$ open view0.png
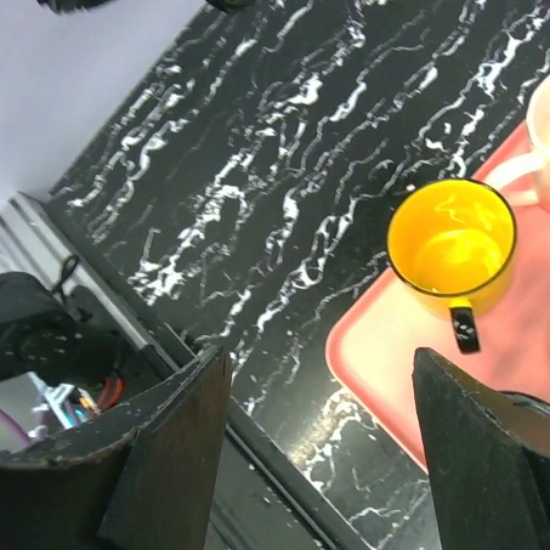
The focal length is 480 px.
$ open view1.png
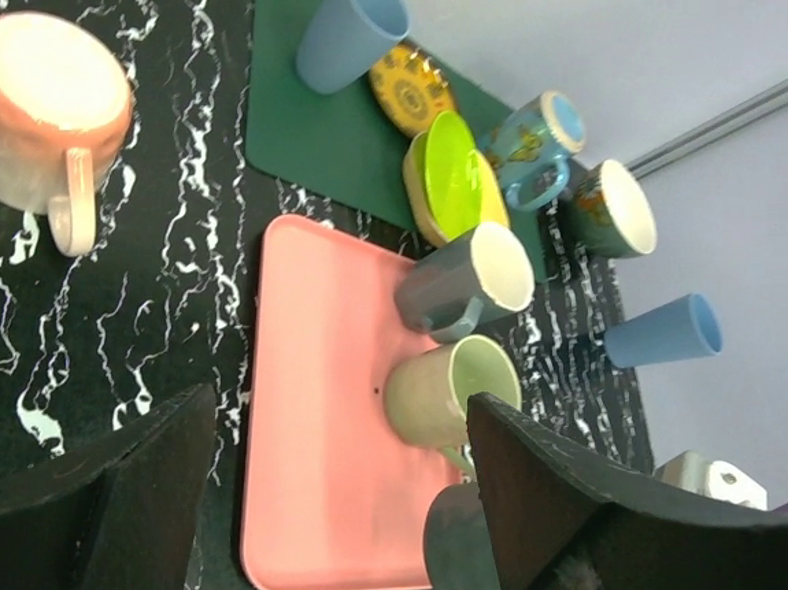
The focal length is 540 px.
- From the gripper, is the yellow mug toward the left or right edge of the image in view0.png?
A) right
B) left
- A)
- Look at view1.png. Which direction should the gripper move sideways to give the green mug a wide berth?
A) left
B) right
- A)
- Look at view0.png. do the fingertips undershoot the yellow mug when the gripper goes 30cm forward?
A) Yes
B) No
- B)
